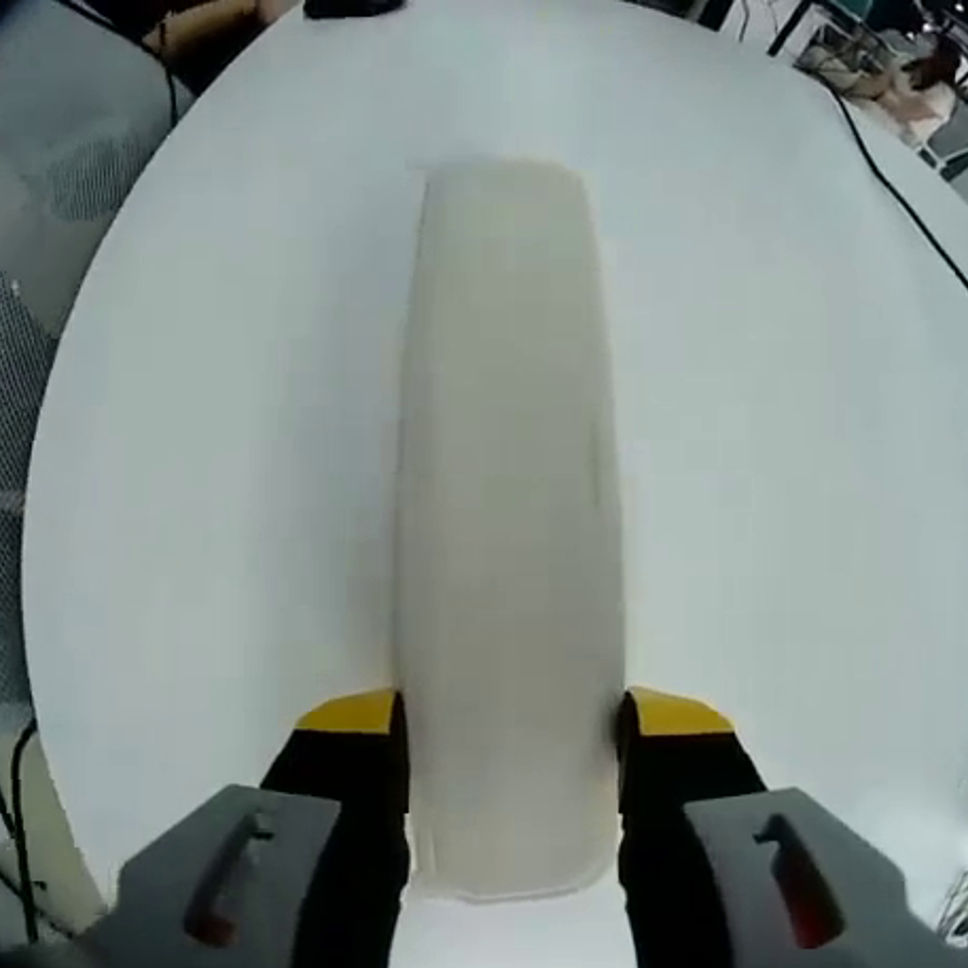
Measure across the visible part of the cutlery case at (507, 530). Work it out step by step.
Actual span: about 6.2 cm
Edges: (397, 530), (621, 530)
Span in pixels = 621 - 397 = 224 px
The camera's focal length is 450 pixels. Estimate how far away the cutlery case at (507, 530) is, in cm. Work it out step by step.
Depth = focal length * actual span / span in pixels = 450 * 6.2 / 224 = 12.5 cm
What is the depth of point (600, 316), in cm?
13.5
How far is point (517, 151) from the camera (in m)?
0.160
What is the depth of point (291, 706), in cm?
11.7
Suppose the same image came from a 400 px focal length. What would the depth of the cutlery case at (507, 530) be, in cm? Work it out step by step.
Depth = focal length * actual span / span in pixels = 400 * 6.2 / 224 = 11.1 cm
